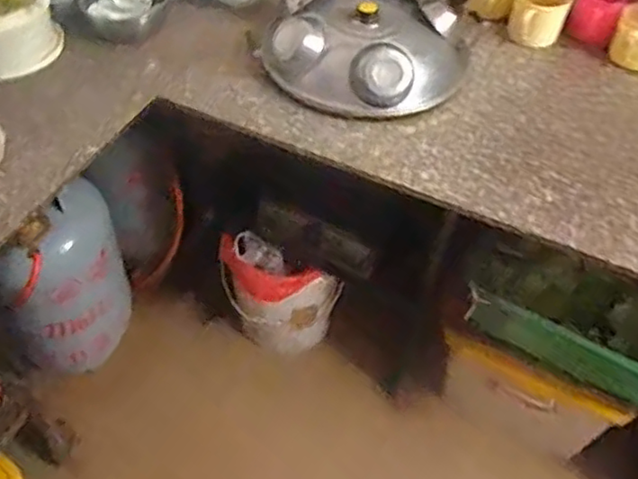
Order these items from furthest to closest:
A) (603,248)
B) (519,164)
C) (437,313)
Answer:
(437,313)
(519,164)
(603,248)

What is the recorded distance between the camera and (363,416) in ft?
5.43

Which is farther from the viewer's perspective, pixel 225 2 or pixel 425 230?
pixel 425 230

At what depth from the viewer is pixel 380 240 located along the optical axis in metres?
1.52

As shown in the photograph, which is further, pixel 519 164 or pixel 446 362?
pixel 446 362

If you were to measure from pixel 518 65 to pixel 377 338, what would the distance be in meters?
0.72

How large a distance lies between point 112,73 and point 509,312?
85.6 cm

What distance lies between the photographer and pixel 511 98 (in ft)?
3.74

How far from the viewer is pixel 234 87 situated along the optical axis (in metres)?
1.14

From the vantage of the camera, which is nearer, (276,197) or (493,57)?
(493,57)

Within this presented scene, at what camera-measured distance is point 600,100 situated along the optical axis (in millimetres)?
1153

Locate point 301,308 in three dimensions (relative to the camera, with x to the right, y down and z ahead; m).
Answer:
(-0.050, 0.153, 1.535)

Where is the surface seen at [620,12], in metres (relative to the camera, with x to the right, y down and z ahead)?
(0.549, -0.424, 1.180)

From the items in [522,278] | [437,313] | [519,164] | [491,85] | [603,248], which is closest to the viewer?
[603,248]

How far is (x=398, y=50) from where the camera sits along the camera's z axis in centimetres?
106.6

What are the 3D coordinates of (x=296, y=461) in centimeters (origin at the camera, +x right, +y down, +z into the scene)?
(-7.0, 54.7, 171.6)

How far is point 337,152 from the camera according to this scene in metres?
1.05

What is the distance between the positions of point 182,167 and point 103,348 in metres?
0.48

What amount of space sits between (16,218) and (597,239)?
85.7cm

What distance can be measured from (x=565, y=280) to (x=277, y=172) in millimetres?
652

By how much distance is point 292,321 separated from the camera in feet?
5.14

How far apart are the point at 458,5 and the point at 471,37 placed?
0.331 feet

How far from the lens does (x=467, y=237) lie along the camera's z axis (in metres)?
1.46
